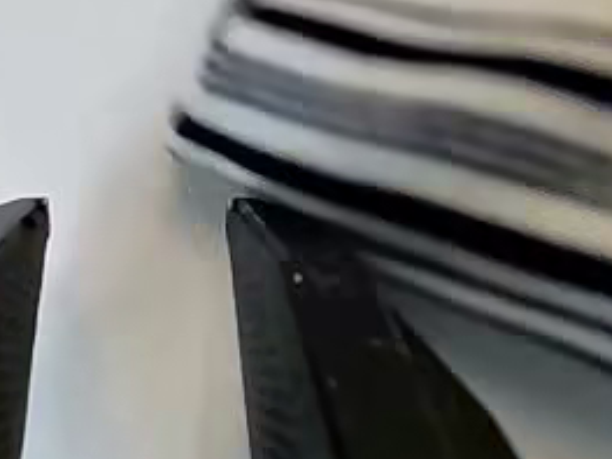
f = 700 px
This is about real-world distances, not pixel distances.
Operator: Judging from the image, how far is pixel 166,406 from pixel 431,301?
Robot: 3.6 cm
Operator: Judging from the image, how far is pixel 529,339 from pixel 485,401?
Robot: 0.8 cm
Operator: Judging from the image, how far is pixel 157,220 from pixel 389,348?
Robot: 4.9 cm
Operator: Is distance camera to pixel 299,301 smaller than 12 cm?
Robot: yes
Operator: Which one is more in the foreground, pixel 485,401 or pixel 157,220?
Robot: pixel 485,401
